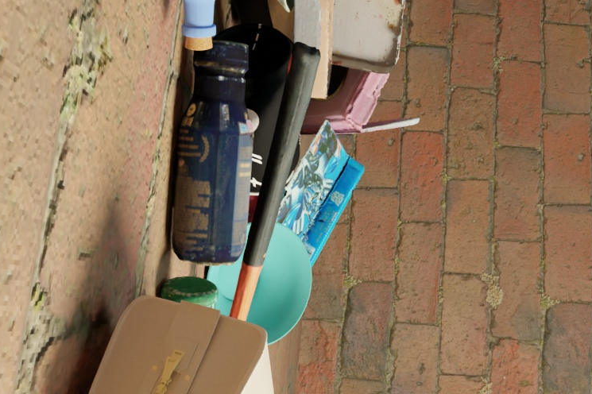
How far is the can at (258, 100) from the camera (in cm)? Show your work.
Endpoints: (222, 31), (258, 193)
True size ≈ 14.4 cm
Apparent size = √((258 - 222)² + (193 - 31)²) = 166 px
Focal length ≈ 730 px
Depth = focal length · true size / apparent size = 730 · 14.4 / 166 = 63.3 cm
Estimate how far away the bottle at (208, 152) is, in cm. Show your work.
Endpoints: (222, 41), (205, 264)
True size ≈ 16.3 cm
Apparent size = √((222 - 205)² + (264 - 41)²) = 224 px
Depth = focal length · true size / apparent size = 730 · 16.3 / 224 = 53.1 cm
